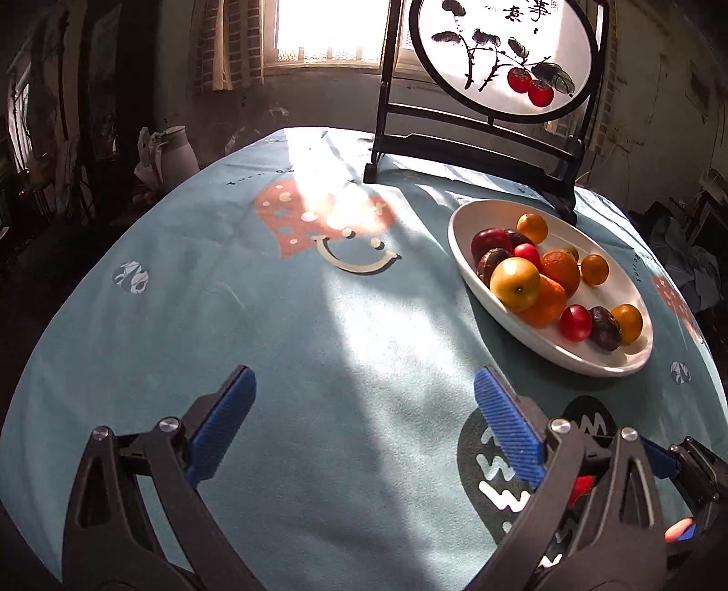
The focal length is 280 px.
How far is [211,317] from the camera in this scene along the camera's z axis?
184 mm

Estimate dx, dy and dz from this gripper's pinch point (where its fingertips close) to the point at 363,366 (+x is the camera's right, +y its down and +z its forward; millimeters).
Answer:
(0, 15, 44)

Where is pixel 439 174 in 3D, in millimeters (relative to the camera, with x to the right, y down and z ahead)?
(127, -192, 432)

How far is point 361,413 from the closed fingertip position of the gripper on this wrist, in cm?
4.4

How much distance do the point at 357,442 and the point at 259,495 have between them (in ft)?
0.209

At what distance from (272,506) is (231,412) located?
7.1 centimetres

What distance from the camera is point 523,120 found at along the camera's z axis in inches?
12.94

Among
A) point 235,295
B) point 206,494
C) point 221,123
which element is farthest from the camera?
point 221,123

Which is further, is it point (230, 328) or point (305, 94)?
point (305, 94)

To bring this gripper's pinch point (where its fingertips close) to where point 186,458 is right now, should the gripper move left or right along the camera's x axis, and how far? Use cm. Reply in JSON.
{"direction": "left", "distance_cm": 5.1}

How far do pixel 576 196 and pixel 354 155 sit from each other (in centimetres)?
51.3

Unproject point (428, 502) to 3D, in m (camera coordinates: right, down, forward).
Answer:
(0.035, 0.116, 0.116)

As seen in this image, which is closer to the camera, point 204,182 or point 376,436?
point 376,436

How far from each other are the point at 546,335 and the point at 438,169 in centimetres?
35.9

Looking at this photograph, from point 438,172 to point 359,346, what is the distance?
372 millimetres

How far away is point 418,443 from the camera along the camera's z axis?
0.142m

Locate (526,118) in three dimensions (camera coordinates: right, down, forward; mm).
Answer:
(254, -267, 324)

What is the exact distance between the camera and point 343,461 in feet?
0.429

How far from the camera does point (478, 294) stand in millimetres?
197

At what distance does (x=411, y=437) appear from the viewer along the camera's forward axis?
0.474ft

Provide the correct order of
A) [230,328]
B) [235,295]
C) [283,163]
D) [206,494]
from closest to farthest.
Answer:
[206,494] → [230,328] → [235,295] → [283,163]

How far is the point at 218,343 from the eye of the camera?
0.171m

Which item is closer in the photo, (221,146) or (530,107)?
(530,107)

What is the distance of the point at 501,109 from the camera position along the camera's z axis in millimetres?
334

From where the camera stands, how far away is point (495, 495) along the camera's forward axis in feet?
0.384

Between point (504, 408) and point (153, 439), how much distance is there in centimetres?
11.6

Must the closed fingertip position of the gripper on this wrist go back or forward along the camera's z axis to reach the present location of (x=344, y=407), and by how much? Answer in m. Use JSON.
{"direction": "forward", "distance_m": 0.024}
